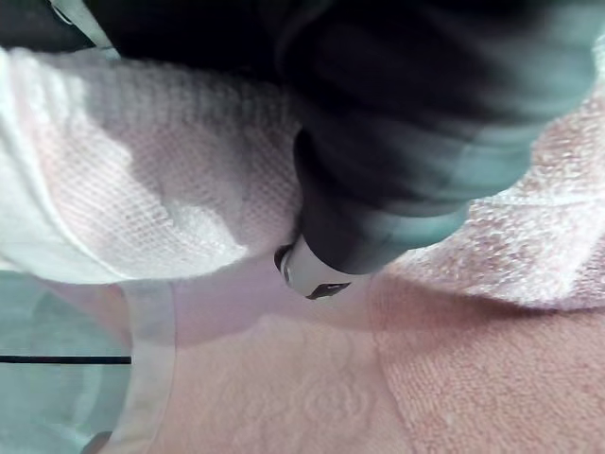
How far does the surface at x=220, y=98 lie from the point of view of this shot, in cm?
8.7 cm
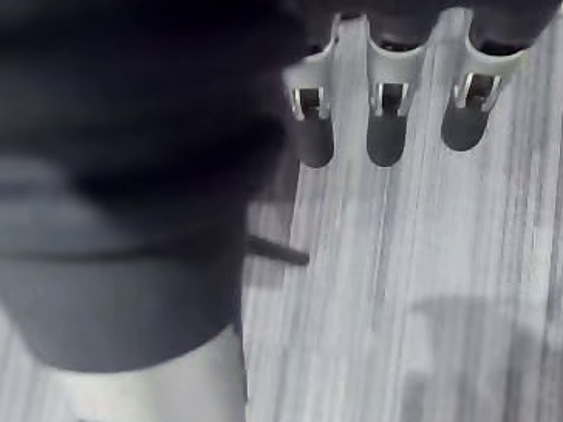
How far does the surface at x=481, y=204 lie from the point of view of this shot, in cm?
65.9 cm
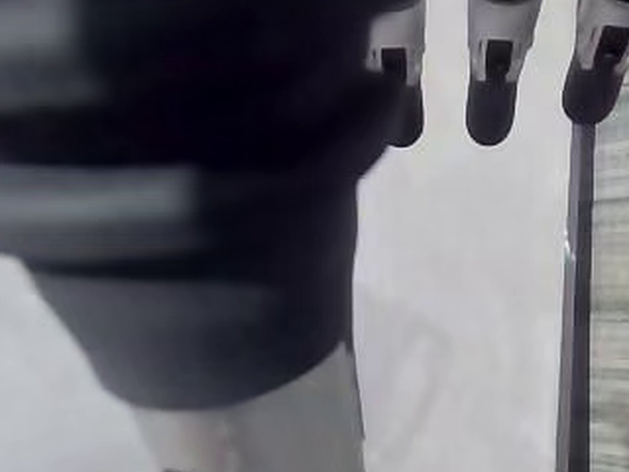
How far does the surface at x=519, y=282 lie from the point of view of this shot, in cm?
57.2 cm
